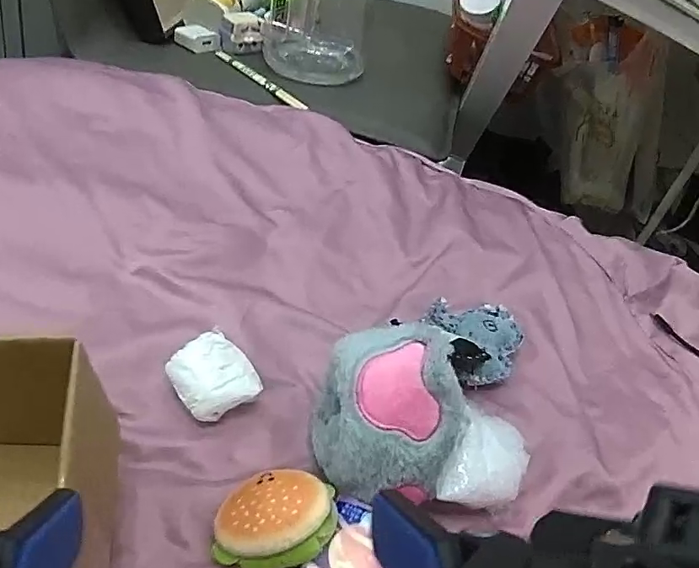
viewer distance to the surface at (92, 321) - 364 mm
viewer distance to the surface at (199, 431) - 333 mm
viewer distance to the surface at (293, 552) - 265 mm
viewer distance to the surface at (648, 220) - 860 mm
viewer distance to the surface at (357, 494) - 298 mm
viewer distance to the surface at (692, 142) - 792 mm
